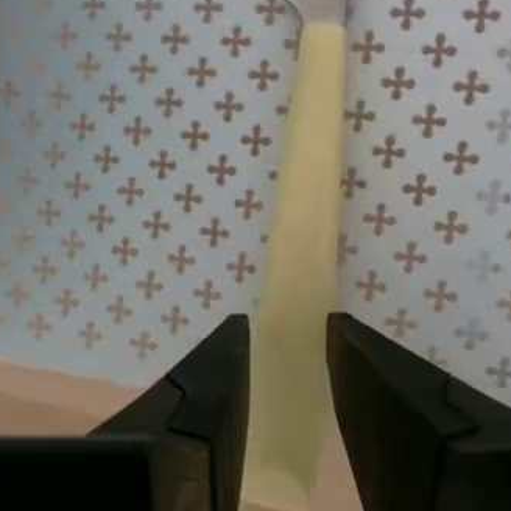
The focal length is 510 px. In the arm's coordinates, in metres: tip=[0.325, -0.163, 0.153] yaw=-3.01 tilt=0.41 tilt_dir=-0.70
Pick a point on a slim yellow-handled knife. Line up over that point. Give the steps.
Slim yellow-handled knife: pixel (299, 299)
Where the gripper would land: (293, 327)
Offset right in the image ~ 0.002 m
Offset up in the image ~ 0.006 m
Image right, in the arm's axes = (cos(yaw), sin(yaw)) = (cos(-3.01), sin(-3.01)) = (-0.991, -0.131)
Image up, in the arm's axes = (-sin(yaw), cos(yaw)) = (0.131, -0.991)
Move = offset right * image right + offset up * image up = 0.002 * (-0.991, -0.131) + 0.006 * (0.131, -0.991) = (-0.001, -0.006) m
Goal = tip + move = (0.325, -0.163) + (-0.001, -0.006) = (0.324, -0.169) m
Length of the move = sqrt((-0.001)**2 + (-0.006)**2) = 0.006 m
Lined up before the move (within 0.02 m)? 0.006 < 0.02, so yes
